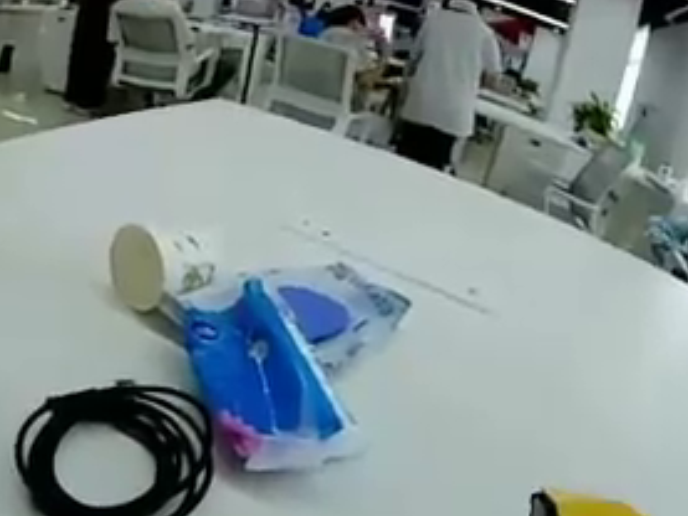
Which is closer to the camera if you compare pixel x=334, y=85 and the table at x=617, y=437? table at x=617, y=437
which one is more distant pixel x=589, y=222 or the paper cup at x=152, y=266 pixel x=589, y=222
I'm trying to figure out if pixel x=525, y=155 or the blue packet at x=262, y=365 is closer to the camera. Which? blue packet at x=262, y=365
Determine whether pixel x=512, y=43 is positioned farther from the camera than pixel x=36, y=70. Answer yes or no. yes
Does pixel x=214, y=88 lie farther from the camera than pixel x=289, y=368? Answer yes or no. yes
Length of the straight line joining pixel x=214, y=88 and pixel x=334, y=85? In centimeters, please. Digits only. 114
